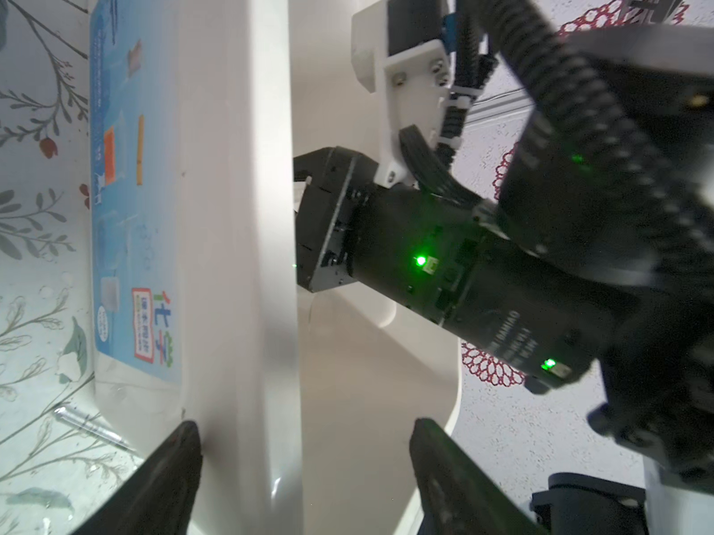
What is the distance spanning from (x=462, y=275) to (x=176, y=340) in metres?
0.116

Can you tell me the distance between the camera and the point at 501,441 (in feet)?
2.521

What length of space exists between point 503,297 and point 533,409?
754 millimetres

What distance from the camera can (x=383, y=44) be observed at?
0.153m

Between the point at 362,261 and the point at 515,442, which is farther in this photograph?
the point at 515,442

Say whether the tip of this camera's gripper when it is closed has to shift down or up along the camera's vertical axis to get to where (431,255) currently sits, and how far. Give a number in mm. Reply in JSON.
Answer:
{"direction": "up", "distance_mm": 55}

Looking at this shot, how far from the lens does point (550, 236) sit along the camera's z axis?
0.103 meters

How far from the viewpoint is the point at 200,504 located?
5.9 cm

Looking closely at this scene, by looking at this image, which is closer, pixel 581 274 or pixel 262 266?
pixel 262 266

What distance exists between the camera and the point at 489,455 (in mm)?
778

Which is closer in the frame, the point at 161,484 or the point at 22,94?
the point at 161,484

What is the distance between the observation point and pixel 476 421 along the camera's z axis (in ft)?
2.596

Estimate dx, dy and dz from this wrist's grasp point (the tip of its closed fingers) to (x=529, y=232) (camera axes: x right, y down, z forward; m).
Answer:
(0.070, -0.061, 0.014)

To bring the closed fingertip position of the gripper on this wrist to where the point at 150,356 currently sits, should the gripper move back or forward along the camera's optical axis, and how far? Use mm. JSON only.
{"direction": "forward", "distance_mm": 19}

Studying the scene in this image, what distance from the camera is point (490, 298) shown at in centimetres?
13.1

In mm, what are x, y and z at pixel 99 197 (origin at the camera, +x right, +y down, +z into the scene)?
(-138, -35, 141)

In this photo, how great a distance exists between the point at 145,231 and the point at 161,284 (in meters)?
0.024

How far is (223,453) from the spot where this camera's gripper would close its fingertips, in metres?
0.028

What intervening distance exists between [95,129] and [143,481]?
0.575 ft

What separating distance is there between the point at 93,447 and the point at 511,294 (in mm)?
241

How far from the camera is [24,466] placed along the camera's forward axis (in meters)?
0.133

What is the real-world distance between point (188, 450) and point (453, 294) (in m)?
0.111

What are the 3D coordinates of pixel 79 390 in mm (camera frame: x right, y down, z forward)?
(-165, 69, 156)

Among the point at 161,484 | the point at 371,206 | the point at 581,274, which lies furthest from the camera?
the point at 371,206

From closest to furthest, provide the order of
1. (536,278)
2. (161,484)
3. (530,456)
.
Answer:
(161,484)
(536,278)
(530,456)

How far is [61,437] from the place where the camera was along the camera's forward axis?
0.147 m

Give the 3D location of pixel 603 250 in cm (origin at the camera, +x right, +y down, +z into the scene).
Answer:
(6.8, -0.5, 9.7)
